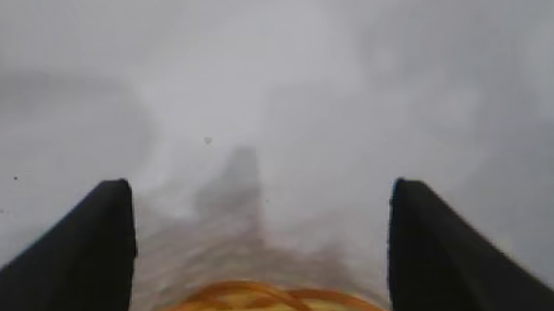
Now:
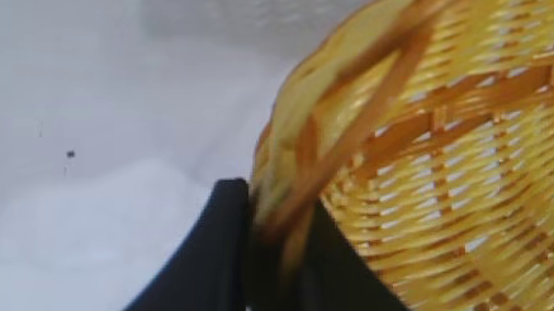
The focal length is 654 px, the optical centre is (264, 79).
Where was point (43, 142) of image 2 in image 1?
out of view
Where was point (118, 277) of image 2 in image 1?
out of view
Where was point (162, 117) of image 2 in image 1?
out of view
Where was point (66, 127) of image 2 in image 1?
out of view
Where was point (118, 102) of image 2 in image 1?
out of view
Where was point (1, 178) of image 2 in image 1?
out of view
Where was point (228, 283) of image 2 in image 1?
on the gripper
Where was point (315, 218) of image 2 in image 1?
on the gripper
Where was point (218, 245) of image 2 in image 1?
on the gripper
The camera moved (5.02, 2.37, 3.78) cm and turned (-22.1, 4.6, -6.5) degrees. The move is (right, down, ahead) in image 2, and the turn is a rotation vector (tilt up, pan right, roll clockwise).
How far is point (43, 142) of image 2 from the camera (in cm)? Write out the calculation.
In image 1: out of view, so can't triangulate
Depth ≈ 23.4 cm
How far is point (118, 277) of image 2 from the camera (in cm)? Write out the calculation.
In image 1: out of view, so can't triangulate
Depth ≈ 25.2 cm
